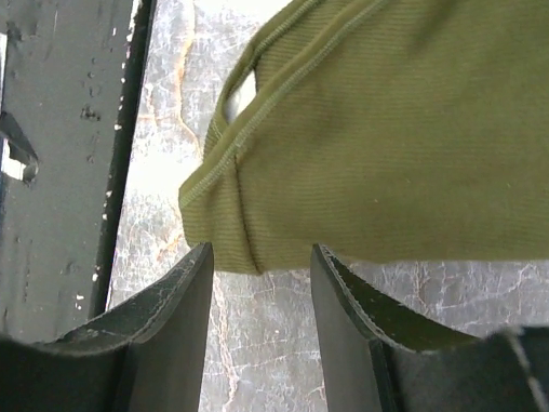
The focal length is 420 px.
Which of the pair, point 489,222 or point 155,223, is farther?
point 155,223

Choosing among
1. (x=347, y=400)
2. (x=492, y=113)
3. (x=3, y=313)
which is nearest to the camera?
(x=347, y=400)

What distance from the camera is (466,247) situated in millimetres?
168

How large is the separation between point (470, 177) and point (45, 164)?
0.631 ft

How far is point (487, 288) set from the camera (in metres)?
0.18

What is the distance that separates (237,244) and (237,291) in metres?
0.03

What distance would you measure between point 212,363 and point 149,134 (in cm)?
11.5

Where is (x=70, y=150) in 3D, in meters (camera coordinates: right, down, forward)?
(-0.098, -0.027, 0.201)

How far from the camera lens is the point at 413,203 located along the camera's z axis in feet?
0.54

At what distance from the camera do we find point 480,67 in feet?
0.52

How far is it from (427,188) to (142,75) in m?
0.13

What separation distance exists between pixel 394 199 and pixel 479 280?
5.5cm

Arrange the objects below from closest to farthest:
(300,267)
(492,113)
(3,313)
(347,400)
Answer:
(347,400) → (492,113) → (300,267) → (3,313)

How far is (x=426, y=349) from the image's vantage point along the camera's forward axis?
0.07 m

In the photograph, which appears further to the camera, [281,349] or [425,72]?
[281,349]

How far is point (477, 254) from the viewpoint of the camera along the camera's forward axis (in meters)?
0.17

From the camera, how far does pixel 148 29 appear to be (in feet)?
0.61

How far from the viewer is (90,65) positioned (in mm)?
192

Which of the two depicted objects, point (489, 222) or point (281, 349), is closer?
point (489, 222)

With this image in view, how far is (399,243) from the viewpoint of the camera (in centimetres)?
17.1

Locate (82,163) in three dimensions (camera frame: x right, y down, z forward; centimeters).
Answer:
(-9.3, -2.0, 20.1)

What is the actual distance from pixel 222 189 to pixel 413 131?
7.9 cm

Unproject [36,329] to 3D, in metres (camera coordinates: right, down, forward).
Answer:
(-0.127, 0.066, 0.223)
